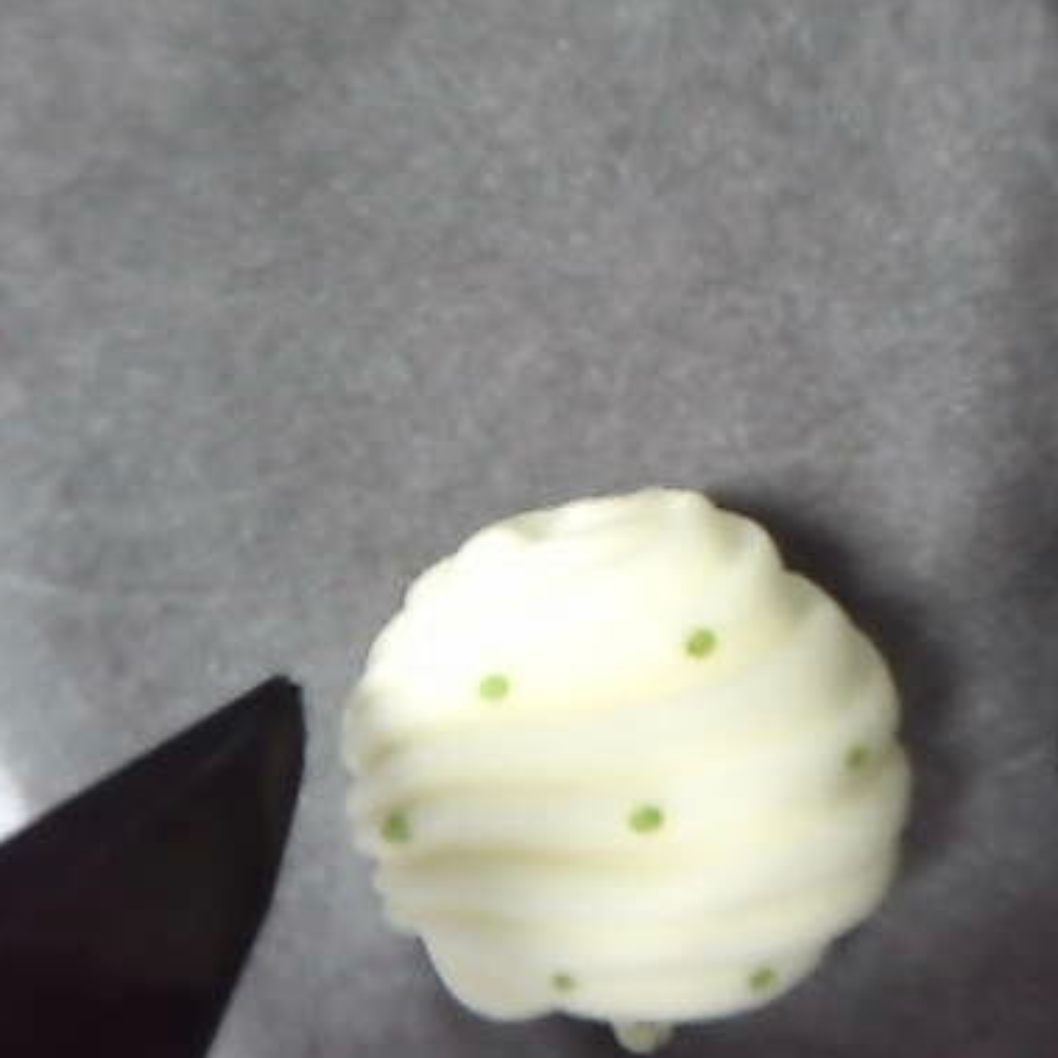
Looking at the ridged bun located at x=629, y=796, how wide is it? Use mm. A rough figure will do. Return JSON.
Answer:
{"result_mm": 53}
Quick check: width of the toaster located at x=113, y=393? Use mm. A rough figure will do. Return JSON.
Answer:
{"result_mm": null}
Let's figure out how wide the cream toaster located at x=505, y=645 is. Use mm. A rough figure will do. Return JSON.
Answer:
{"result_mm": null}
